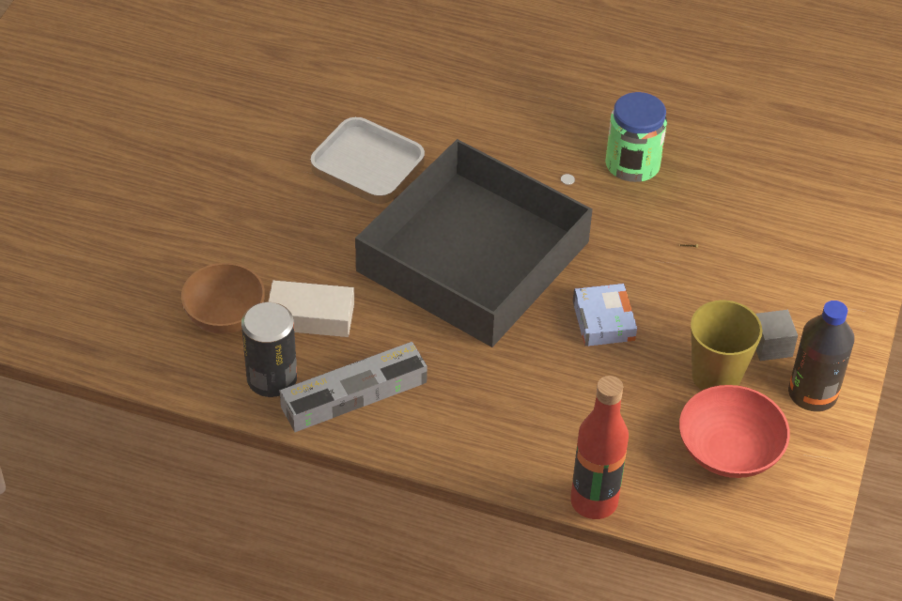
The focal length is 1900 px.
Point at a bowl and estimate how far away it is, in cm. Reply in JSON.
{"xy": [221, 296], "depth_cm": 258.0}
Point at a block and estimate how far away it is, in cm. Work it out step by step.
Pixel: (776, 335)
Edge pixels: (772, 312), (778, 358)
Apparent size = sqrt((778 - 772)**2 + (358 - 312)**2) = 46 px
Real size ~ 6.1 cm
Depth = focal length * real size / apparent size = 1900 * 6.1 / 46 = 252.0 cm
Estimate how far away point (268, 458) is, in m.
3.444
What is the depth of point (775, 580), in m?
2.311
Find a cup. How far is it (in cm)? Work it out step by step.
Pixel: (723, 343)
Edge pixels: (725, 300), (727, 384)
Apparent size = sqrt((727 - 725)**2 + (384 - 300)**2) = 84 px
Real size ~ 10.9 cm
Depth = focal length * real size / apparent size = 1900 * 10.9 / 84 = 246.5 cm
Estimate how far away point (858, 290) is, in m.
2.620
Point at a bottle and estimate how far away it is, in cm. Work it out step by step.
Pixel: (600, 454)
Edge pixels: (577, 443), (626, 451)
Apparent size = sqrt((626 - 577)**2 + (451 - 443)**2) = 50 px
Real size ~ 5.8 cm
Depth = focal length * real size / apparent size = 1900 * 5.8 / 50 = 220.4 cm
